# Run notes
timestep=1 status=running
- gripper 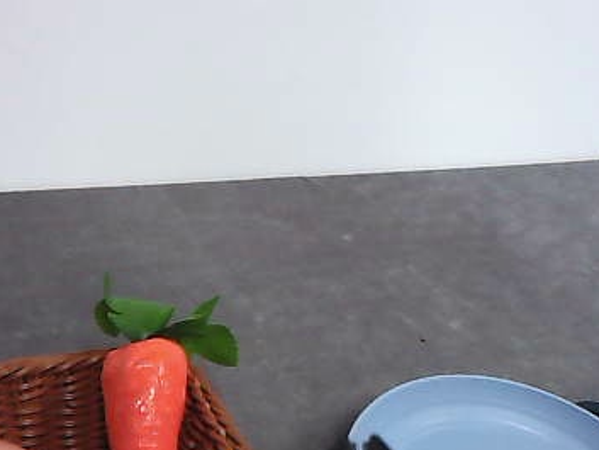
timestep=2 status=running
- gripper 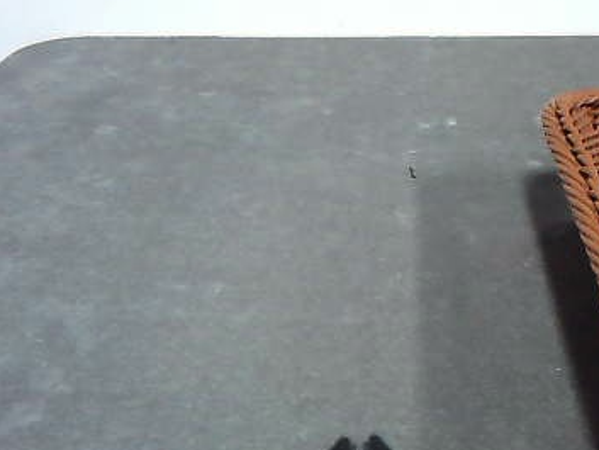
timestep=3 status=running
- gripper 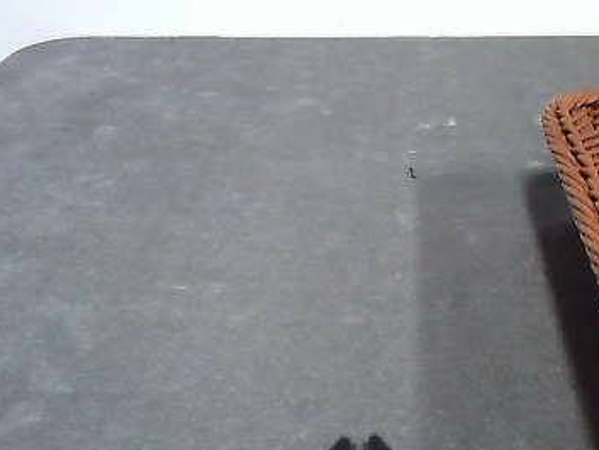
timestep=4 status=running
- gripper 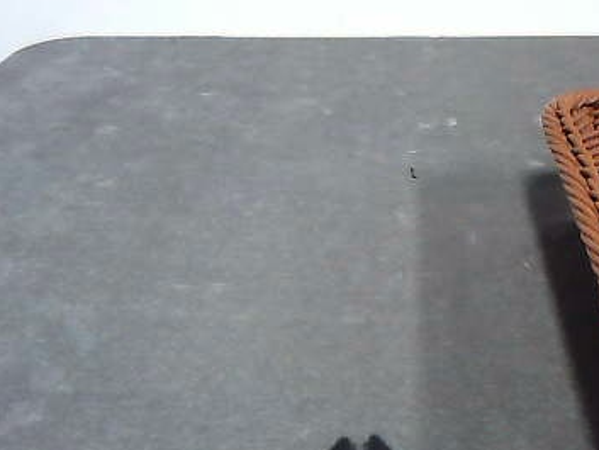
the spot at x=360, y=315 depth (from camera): 348 mm
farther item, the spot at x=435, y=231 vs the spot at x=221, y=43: the spot at x=221, y=43
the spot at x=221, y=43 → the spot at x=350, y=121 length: 224 mm
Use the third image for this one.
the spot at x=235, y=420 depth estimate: 294 mm
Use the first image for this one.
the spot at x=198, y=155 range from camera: 757 mm
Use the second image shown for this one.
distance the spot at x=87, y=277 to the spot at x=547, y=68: 416 mm
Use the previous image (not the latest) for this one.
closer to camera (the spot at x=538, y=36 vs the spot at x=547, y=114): the spot at x=547, y=114
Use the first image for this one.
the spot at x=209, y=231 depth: 680 mm
